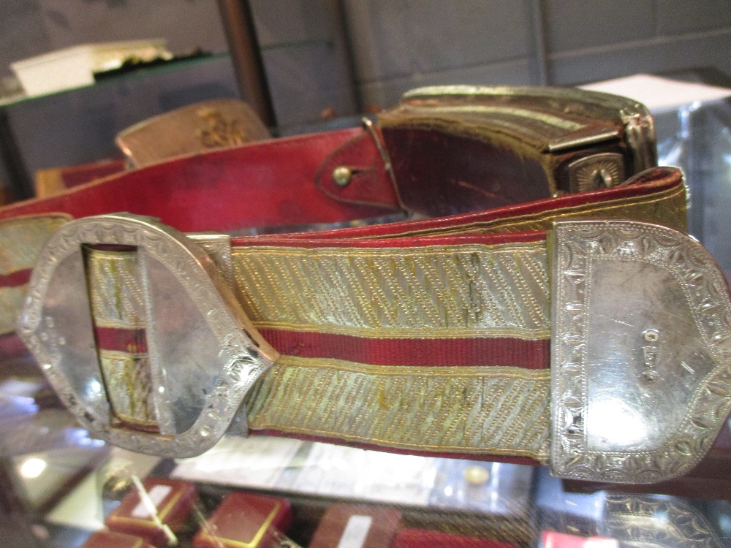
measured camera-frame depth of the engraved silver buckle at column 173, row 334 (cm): 22.8
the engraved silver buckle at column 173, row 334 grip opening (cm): 7.0
